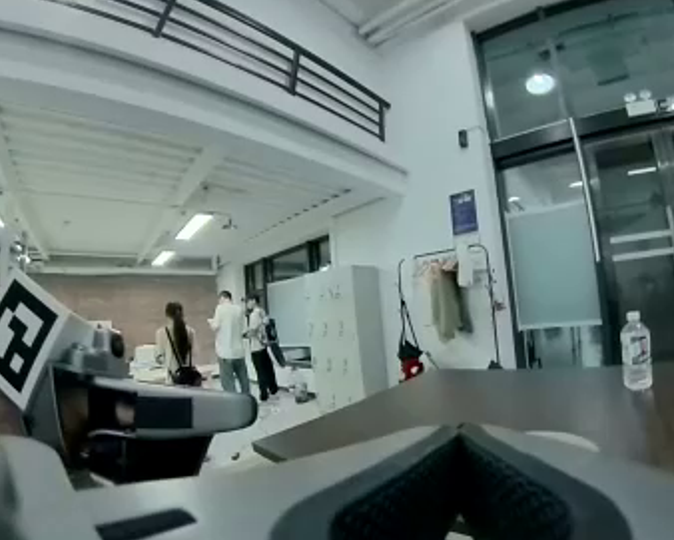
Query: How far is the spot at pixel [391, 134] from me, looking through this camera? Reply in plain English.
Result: Estimated at 3.87 meters.
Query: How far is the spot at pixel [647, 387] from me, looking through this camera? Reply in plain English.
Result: Estimated at 0.44 meters.
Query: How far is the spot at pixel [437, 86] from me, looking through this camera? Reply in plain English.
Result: Estimated at 3.36 meters.
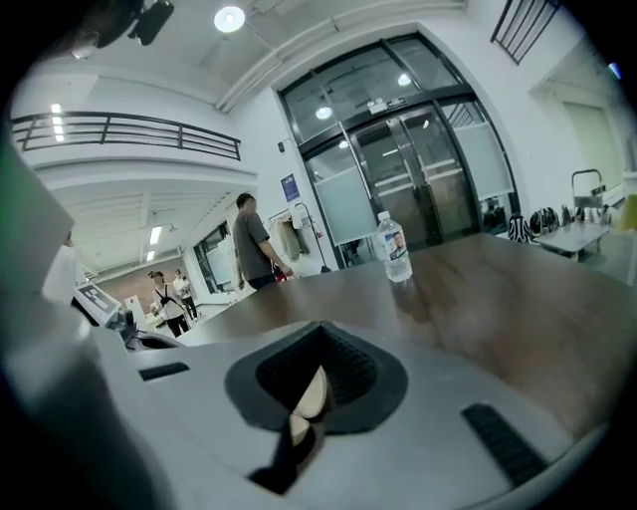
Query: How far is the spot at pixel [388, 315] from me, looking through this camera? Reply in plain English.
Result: Estimated at 0.28 meters.
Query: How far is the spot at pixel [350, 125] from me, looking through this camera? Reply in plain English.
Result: Estimated at 2.15 meters.
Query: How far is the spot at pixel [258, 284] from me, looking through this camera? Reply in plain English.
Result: Estimated at 1.25 meters.
